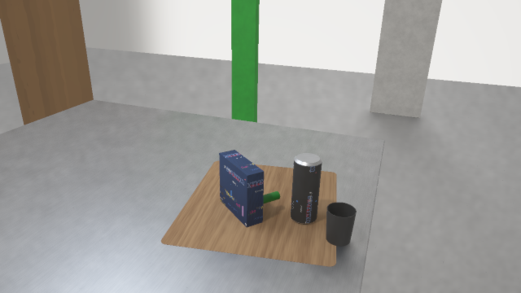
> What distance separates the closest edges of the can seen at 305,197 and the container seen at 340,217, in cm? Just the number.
3.6
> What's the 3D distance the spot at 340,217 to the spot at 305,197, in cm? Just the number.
8.5
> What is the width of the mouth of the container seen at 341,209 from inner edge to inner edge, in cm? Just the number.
5.0
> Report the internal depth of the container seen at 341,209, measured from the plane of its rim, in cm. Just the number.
5.6
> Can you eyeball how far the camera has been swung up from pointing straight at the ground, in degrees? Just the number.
67
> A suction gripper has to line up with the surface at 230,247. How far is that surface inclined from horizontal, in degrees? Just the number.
0
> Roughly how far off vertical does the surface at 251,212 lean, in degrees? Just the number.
0
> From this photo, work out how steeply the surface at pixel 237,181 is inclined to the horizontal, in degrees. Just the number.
90
